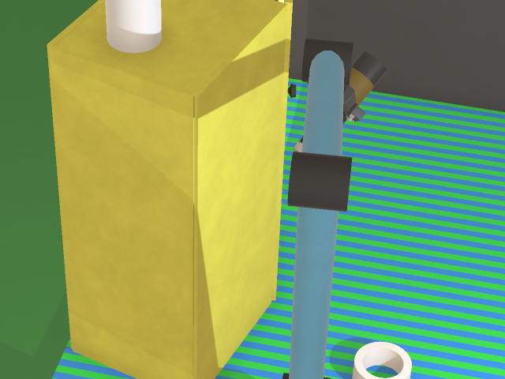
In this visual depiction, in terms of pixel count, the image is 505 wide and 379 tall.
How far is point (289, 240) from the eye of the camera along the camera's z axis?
2.867 meters

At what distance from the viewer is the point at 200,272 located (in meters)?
2.323

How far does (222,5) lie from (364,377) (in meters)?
0.740

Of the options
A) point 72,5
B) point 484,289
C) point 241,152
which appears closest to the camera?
point 241,152

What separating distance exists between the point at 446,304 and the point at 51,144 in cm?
179.1

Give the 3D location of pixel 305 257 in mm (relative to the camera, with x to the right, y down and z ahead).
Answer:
(78, 99, 2012)

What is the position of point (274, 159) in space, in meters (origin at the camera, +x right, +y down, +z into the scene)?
(0.040, -0.055, 2.469)

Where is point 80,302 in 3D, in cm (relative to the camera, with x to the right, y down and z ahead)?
(-31.3, 20.7, 250.9)

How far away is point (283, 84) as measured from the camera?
93.98 inches

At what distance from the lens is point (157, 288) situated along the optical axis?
7.801 ft

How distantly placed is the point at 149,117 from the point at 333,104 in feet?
0.941

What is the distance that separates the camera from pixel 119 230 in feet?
7.669

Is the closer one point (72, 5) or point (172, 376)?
point (172, 376)

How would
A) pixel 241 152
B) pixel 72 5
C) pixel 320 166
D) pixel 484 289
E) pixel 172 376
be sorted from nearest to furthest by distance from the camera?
1. pixel 320 166
2. pixel 241 152
3. pixel 172 376
4. pixel 484 289
5. pixel 72 5

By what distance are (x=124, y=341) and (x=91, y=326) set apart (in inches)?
2.83

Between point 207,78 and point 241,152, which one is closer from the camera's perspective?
point 207,78

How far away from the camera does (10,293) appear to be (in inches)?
145.19

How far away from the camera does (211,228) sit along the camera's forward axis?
7.541ft

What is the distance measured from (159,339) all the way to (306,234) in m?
0.581

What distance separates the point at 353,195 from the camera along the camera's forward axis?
117.47 inches

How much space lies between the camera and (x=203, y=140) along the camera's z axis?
2.145m

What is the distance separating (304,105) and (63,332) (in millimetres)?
910

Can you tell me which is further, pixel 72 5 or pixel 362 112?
pixel 72 5
